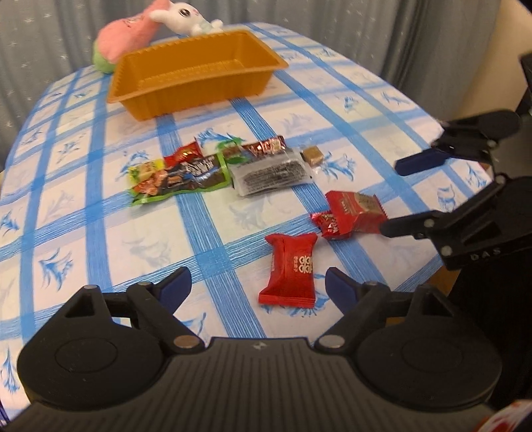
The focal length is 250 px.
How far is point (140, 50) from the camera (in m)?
0.384
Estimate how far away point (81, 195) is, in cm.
26.2
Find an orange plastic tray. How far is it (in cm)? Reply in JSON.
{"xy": [202, 78], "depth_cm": 30.1}
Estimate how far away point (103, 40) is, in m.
0.404
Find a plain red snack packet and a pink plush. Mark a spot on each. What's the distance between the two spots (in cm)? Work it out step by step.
Plain red snack packet: at (291, 285), depth ≈ 19.4 cm
Pink plush: at (126, 35), depth ≈ 41.3 cm
Difference in the image plane ≈ 58.3 cm
Depth difference = 41.3 − 19.4 = 21.9 cm
Total distance = √(difference in the image plane² + depth difference²) = √(58.3² + 21.9²) = 62.3 cm
